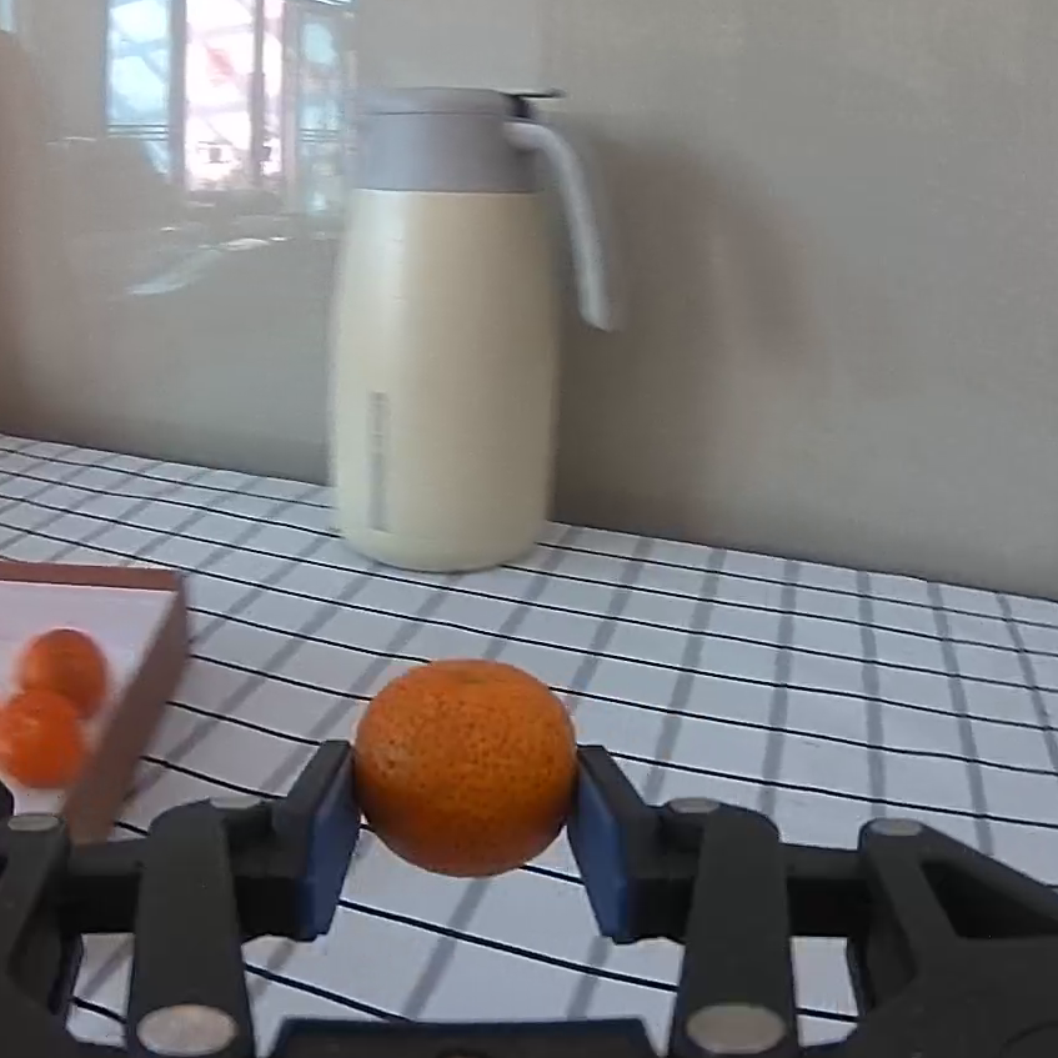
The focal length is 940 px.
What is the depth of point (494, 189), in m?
0.477
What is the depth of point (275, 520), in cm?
61.7
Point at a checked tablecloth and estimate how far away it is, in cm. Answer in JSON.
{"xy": [926, 697], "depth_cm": 42.5}
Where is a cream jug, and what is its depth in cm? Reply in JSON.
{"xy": [439, 346], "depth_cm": 49.8}
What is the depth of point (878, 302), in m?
0.532
